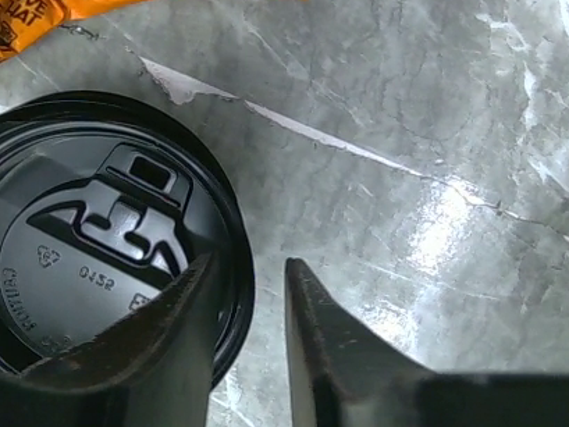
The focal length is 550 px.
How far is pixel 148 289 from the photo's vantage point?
6.25 inches

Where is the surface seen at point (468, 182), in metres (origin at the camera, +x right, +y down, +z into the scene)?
(0.062, -0.010, 0.186)

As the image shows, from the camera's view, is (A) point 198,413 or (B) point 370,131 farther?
(B) point 370,131

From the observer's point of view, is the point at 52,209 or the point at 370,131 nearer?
the point at 52,209

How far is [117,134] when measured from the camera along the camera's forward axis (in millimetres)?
150

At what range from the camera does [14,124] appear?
144 mm

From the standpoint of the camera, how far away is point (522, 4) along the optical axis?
169mm

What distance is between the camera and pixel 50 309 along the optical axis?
0.16 m

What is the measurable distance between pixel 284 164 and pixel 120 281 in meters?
0.07

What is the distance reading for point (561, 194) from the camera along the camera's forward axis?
18.6cm

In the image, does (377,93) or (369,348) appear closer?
(369,348)

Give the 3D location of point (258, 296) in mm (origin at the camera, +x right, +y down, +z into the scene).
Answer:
(-10, 30, 199)

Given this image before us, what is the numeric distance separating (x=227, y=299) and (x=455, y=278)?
0.09 m

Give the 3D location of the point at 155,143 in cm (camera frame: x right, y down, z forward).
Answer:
(-3.6, -1.9, 15.1)

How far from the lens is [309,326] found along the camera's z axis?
0.10m

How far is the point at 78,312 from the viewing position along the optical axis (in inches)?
6.31

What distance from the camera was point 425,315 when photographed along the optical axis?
0.20 meters

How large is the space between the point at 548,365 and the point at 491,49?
118 mm

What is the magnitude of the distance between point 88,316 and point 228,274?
44 mm

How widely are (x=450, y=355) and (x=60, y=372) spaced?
0.540 feet

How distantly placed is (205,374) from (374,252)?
0.285 ft

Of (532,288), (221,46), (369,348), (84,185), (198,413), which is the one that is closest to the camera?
(369,348)

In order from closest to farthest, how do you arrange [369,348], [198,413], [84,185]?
1. [369,348]
2. [198,413]
3. [84,185]
